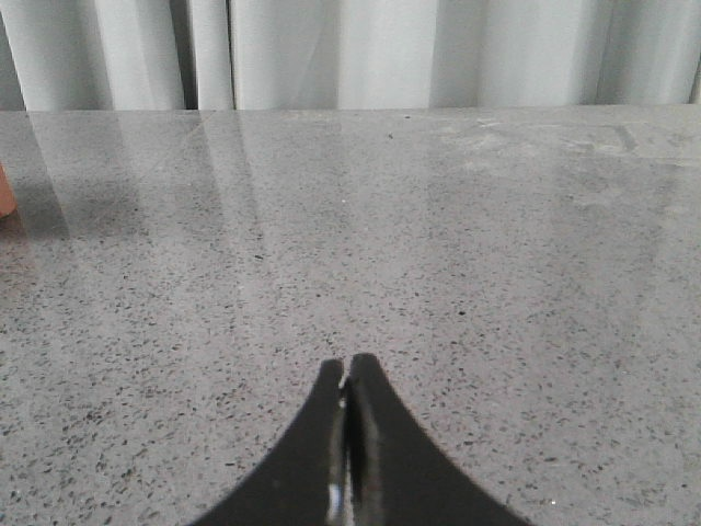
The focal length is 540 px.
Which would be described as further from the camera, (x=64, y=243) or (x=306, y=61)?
(x=306, y=61)

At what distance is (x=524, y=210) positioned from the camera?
0.375 meters

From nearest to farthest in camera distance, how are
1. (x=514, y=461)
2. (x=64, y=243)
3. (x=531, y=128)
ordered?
(x=514, y=461) < (x=64, y=243) < (x=531, y=128)

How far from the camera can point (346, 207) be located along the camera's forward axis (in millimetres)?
387

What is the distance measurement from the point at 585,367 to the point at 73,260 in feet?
0.937

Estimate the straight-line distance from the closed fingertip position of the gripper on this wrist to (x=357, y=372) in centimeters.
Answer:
1.6

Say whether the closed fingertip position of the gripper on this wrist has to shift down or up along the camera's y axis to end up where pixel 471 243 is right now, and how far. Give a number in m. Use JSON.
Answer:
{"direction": "up", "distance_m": 0.036}

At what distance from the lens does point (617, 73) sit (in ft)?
2.074

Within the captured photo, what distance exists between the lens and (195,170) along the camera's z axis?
0.462m

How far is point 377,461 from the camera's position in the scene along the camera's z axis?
74 mm

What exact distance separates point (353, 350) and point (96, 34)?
1.859ft

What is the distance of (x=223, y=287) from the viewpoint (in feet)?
0.968

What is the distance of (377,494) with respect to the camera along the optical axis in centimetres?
6.7

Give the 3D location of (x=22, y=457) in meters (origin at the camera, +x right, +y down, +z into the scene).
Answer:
(-0.117, 0.075, 0.196)

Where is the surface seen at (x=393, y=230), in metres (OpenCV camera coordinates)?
(0.031, -0.013, 0.352)

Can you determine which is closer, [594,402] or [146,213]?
[594,402]

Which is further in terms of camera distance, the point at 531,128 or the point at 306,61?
the point at 306,61

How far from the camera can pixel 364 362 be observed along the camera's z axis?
0.362 ft

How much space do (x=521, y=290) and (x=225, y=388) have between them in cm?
15.9

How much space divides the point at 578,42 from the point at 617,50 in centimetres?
5.8

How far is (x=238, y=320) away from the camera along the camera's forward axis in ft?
0.875

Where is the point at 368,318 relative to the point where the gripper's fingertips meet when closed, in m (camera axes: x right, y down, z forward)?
(0.008, 0.002, 0.150)

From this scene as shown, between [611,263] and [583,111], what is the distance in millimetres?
355

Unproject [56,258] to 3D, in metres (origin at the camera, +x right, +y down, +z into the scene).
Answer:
(-0.175, 0.005, 0.328)

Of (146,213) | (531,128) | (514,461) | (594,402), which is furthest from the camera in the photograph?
(531,128)

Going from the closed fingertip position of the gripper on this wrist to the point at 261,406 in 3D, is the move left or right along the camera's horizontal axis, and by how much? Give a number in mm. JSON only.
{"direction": "left", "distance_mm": 37}

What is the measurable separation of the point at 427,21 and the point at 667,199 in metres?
0.324
